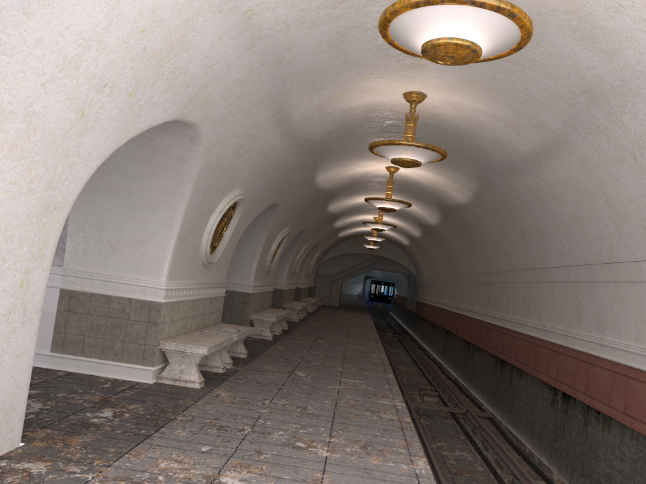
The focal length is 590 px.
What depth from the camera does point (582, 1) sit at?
4489mm

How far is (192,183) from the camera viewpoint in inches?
271

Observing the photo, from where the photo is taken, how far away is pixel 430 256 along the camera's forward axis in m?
23.3

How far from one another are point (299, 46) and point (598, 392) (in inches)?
227

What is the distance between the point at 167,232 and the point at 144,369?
5.45 feet

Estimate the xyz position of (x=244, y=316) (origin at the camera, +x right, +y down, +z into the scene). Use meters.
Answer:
(-1.74, 1.66, 13.10)

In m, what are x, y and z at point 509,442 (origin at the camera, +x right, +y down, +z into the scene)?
(3.35, 3.62, 10.62)

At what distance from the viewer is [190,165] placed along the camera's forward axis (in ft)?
21.9

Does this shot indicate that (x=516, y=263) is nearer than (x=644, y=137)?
No

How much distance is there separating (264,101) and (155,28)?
2555 mm

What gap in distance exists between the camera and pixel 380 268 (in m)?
33.9

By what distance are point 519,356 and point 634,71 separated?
7.61 meters

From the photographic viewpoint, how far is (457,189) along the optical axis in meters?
12.2

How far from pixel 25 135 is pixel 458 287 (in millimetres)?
16572

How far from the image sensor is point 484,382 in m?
14.4

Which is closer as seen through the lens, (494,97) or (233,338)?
(494,97)

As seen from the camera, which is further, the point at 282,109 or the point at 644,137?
the point at 282,109

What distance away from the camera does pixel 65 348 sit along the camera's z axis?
23.5ft

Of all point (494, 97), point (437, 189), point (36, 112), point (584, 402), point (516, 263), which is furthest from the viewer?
point (437, 189)

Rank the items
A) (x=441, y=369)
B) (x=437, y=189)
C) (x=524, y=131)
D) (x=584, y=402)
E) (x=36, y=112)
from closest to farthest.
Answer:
(x=36, y=112) < (x=524, y=131) < (x=584, y=402) < (x=437, y=189) < (x=441, y=369)

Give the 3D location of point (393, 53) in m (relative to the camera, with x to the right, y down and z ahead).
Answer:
(0.75, -2.00, 6.30)

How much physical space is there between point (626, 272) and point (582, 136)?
1.78 meters

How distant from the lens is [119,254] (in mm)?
7216
